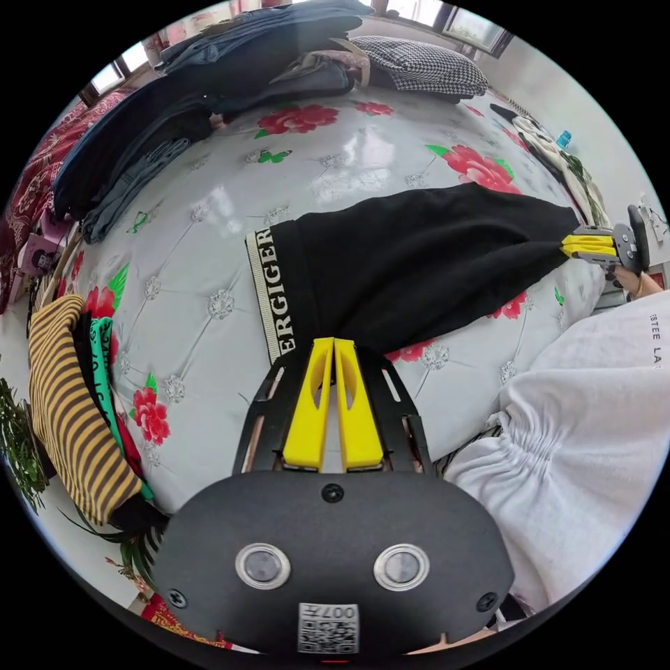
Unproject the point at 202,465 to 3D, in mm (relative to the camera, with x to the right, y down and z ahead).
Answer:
(-152, 140, 160)

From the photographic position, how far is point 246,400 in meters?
0.171

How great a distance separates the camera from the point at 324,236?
165 millimetres

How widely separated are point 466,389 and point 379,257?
16.2 cm

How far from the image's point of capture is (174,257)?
0.176 metres

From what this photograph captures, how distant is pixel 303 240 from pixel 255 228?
0.070 meters

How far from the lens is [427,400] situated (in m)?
0.176

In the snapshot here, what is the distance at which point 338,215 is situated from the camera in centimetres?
16.9

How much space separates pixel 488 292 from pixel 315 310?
0.644ft

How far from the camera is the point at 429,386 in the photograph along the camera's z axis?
177 millimetres

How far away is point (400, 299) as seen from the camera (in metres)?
0.176

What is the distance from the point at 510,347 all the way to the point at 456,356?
8.9 cm

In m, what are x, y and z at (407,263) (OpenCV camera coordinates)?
(0.068, -0.075, 0.177)

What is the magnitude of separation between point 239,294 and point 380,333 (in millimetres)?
141

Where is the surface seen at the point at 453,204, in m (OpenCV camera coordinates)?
(0.140, -0.164, 0.180)

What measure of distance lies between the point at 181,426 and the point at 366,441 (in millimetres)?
218

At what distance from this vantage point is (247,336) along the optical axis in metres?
0.176

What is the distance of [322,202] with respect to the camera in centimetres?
18.8
